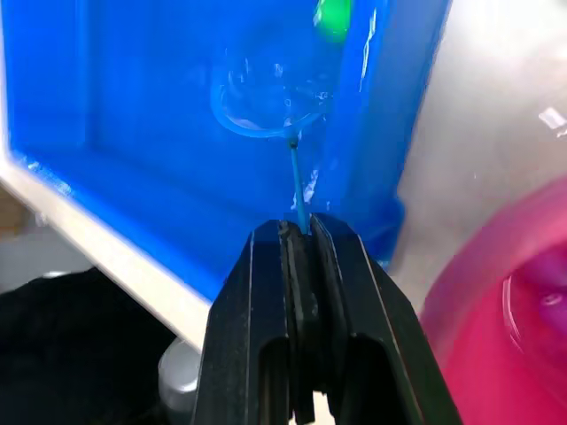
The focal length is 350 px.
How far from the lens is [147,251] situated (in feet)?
0.551

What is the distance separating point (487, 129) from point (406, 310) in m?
0.120

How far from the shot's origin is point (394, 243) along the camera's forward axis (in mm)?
174

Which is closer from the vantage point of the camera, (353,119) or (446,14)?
(353,119)

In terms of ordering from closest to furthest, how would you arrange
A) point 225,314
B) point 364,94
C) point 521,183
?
point 225,314, point 364,94, point 521,183

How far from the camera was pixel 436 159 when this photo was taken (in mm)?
162

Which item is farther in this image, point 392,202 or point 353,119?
point 392,202

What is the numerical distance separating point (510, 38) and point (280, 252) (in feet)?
0.452

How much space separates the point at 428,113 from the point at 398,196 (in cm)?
4.1

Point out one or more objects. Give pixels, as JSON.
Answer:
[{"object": "hoop", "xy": [266, 105]}, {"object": "fish", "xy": [334, 13]}]

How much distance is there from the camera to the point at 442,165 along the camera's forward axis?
16.0 cm

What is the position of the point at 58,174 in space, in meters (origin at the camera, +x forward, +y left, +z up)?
(0.229, 0.150, 0.023)

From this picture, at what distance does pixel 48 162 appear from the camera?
0.245m

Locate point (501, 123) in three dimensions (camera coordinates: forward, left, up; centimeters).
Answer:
(14.4, -9.1, 3.6)

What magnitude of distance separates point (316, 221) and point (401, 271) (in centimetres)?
11.3

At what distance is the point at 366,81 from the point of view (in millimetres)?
101

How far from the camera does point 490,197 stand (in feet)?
0.489

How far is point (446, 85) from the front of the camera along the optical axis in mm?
155
